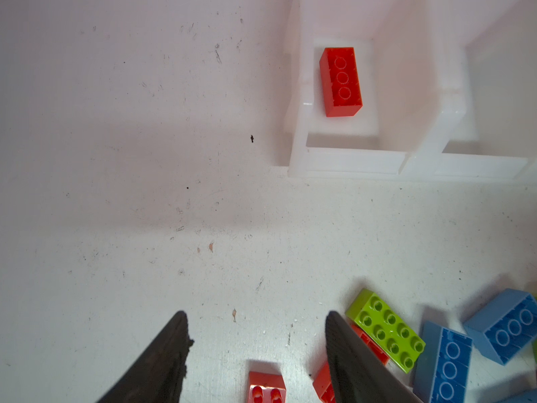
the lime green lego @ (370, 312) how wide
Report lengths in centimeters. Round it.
3 cm
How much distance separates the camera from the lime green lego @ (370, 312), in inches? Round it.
8 in
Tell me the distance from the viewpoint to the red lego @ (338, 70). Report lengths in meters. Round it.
0.24 m
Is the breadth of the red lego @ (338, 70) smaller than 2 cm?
no
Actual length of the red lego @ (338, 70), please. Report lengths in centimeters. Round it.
7 cm
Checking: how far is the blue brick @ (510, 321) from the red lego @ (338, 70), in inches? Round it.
11 in
